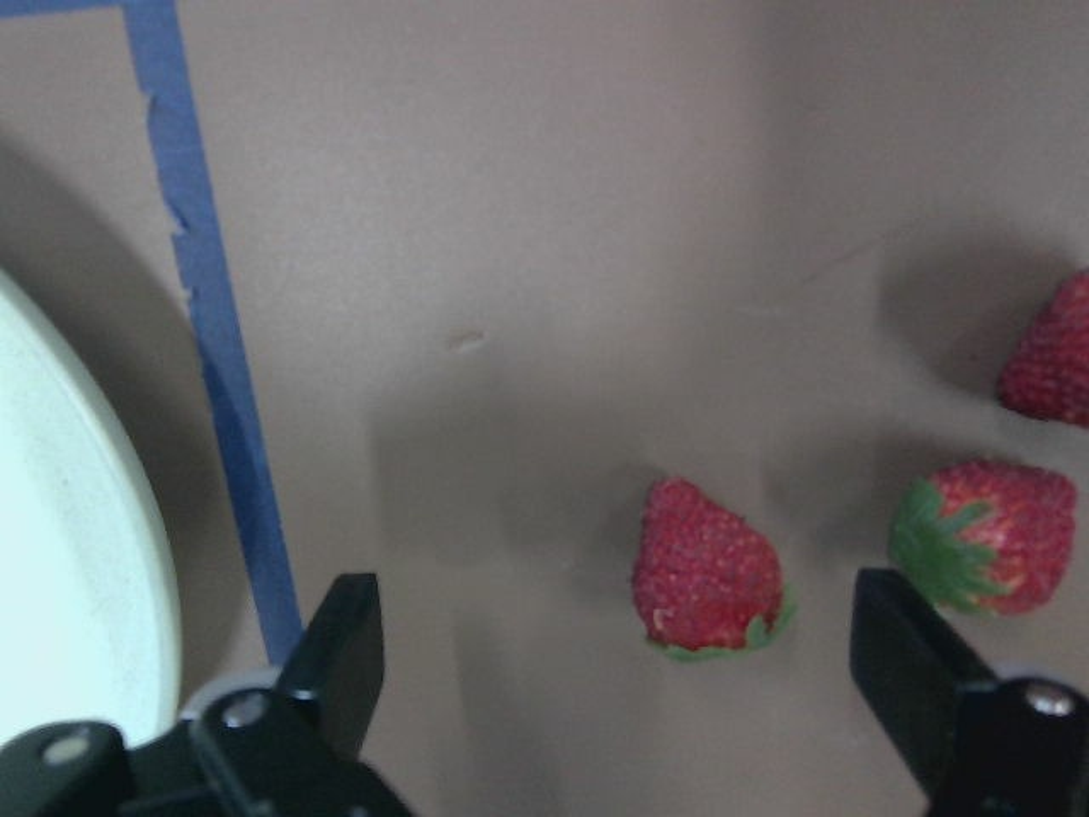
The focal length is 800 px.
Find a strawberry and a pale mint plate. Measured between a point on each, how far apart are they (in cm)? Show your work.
Strawberry: pixel (980, 540), depth ≈ 14.7 cm
Pale mint plate: pixel (89, 588), depth ≈ 16.4 cm
Offset across the image ≈ 17.5 cm
Depth offset = 16.4 − 14.7 = 1.7 cm
Total distance = √(offset across the image² + depth offset²) = √(17.5² + 1.7²) = 17.6 cm
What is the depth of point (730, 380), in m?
0.16
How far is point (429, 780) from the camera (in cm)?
19.4
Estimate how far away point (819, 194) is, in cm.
15.2
